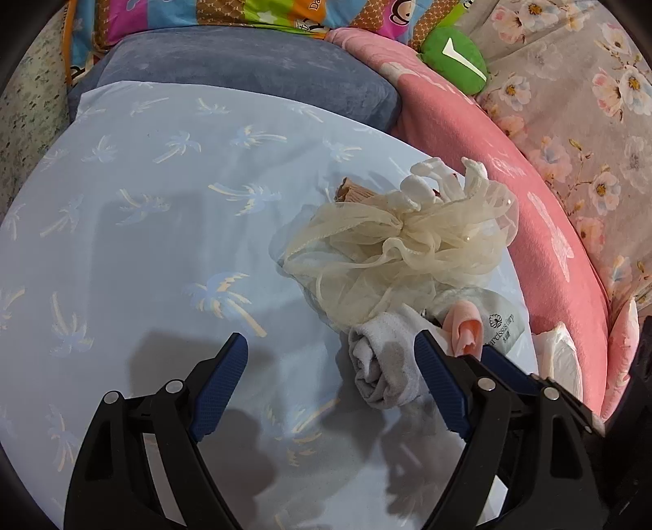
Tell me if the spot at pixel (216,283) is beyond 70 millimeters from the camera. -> yes
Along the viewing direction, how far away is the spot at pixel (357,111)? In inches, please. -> about 20.6 inches
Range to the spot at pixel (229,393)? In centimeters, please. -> about 8.6 centimeters
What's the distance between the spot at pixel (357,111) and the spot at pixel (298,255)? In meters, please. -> about 0.513 meters
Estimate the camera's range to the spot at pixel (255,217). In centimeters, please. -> about 17.7 centimeters
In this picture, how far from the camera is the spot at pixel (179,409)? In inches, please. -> about 2.4 inches
